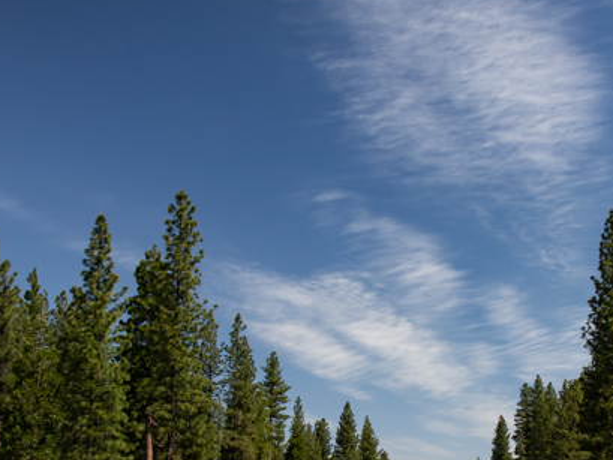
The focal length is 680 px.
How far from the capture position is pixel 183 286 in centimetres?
4544

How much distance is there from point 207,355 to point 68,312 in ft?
83.1

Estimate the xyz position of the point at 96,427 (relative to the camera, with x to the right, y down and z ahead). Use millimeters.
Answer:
(-10753, 10582, 37996)

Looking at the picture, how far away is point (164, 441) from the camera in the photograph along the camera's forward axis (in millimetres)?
45393

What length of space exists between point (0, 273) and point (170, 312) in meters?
11.5

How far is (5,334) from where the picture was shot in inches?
1817

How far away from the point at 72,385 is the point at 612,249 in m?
33.2

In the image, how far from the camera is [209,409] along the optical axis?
5812 cm

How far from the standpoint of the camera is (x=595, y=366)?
41.8 meters

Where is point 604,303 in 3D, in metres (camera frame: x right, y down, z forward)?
(19.27, 4.64, 41.17)

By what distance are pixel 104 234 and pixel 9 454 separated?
14063 mm

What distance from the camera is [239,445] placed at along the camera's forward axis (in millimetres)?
66077

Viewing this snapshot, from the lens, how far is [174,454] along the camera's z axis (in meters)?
46.8

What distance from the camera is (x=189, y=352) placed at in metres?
44.4

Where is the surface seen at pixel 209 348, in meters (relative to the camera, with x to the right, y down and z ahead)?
(-8.99, 11.65, 68.35)

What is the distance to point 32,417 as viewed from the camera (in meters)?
42.4
